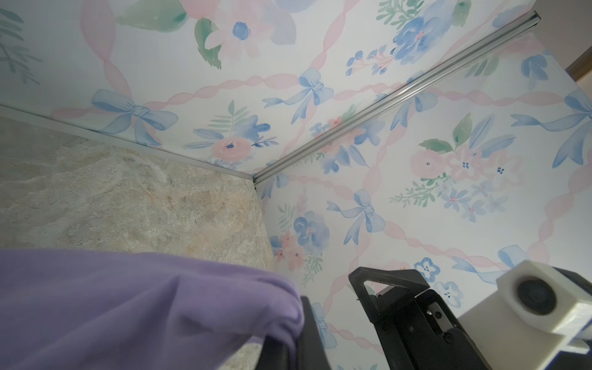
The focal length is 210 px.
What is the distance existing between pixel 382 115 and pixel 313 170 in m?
0.302

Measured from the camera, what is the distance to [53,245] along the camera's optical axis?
0.296 metres

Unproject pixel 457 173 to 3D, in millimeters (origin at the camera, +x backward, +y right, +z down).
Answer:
(-605, 486, -45)

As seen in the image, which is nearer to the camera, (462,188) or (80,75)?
(80,75)

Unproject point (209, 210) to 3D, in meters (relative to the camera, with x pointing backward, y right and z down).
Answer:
(-0.575, -0.228, 0.054)

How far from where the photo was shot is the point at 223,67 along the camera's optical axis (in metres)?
0.401

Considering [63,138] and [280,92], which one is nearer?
[63,138]

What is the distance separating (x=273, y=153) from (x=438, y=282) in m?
0.649

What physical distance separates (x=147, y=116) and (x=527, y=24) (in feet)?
3.184

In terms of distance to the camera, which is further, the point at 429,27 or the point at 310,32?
the point at 429,27

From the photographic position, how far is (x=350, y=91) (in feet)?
1.988

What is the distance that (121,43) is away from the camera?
307 mm

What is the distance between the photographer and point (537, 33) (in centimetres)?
55.4

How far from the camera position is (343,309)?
70.8cm

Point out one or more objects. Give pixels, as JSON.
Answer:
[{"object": "cloth", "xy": [128, 304]}]

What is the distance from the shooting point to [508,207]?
545 mm

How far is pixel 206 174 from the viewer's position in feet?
2.023

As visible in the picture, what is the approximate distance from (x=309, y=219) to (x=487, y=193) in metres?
0.534
